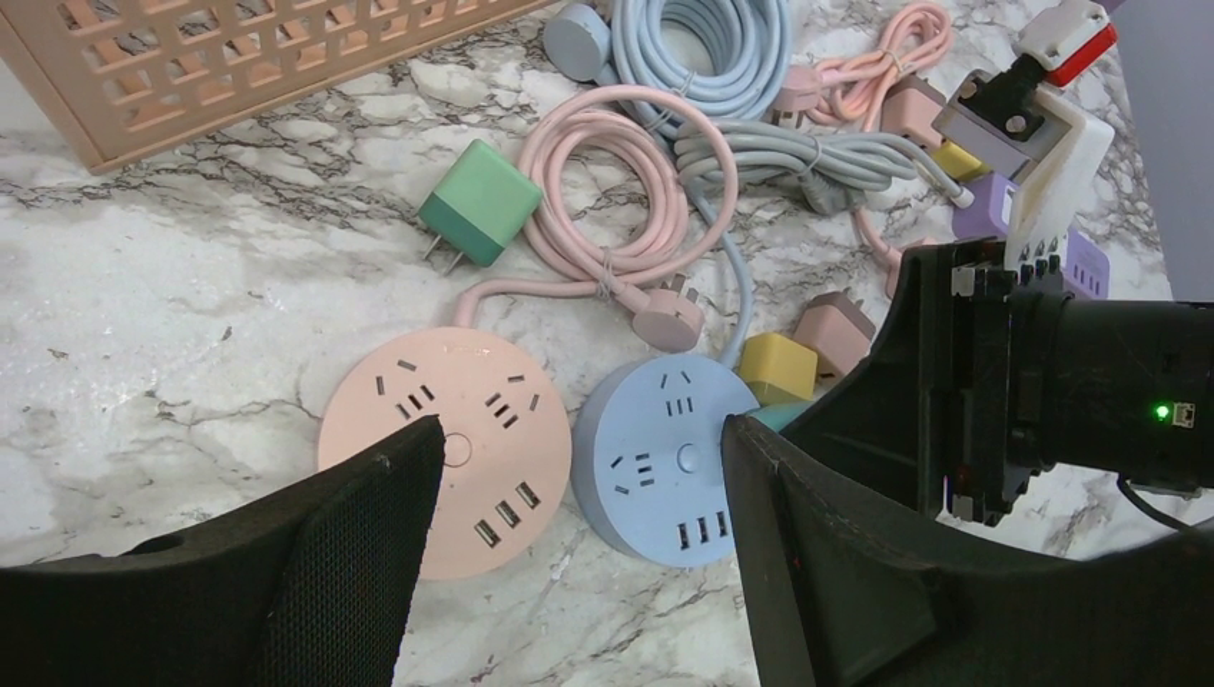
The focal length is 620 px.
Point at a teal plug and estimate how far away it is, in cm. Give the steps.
Location: (483, 201)
Endpoints: (438, 186), (509, 243)
Size in the image = sqrt((509 - 438)^2 + (243 - 186)^2) = 91 px
Real size: about 3.9 cm
Distance = focal length * real size / size in the image = 620 * 3.9 / 91 = 26.6 cm
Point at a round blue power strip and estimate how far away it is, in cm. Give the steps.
Location: (659, 407)
Endpoints: (642, 557), (676, 355)
Size in the image = sqrt((676 - 642)^2 + (557 - 355)^2) = 205 px
Real size: about 10.1 cm
Distance = focal length * real size / size in the image = 620 * 10.1 / 205 = 30.5 cm
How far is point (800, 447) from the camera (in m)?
0.27
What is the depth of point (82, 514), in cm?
23.0
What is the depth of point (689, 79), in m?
0.34
